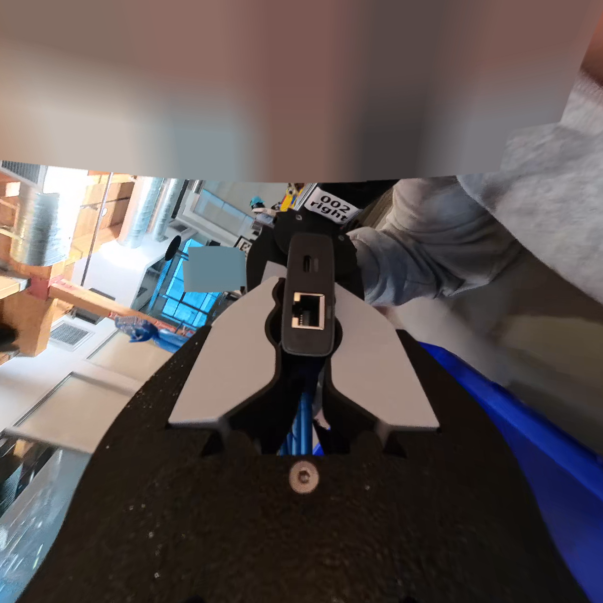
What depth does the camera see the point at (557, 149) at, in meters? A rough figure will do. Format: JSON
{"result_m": 0.15}

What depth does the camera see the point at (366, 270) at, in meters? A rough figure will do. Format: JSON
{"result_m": 0.27}

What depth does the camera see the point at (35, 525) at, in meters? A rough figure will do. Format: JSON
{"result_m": 2.55}

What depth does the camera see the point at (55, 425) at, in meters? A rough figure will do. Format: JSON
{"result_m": 3.22}

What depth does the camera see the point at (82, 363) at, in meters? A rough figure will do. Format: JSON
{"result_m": 3.95}

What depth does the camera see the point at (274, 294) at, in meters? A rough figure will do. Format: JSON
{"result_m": 0.11}

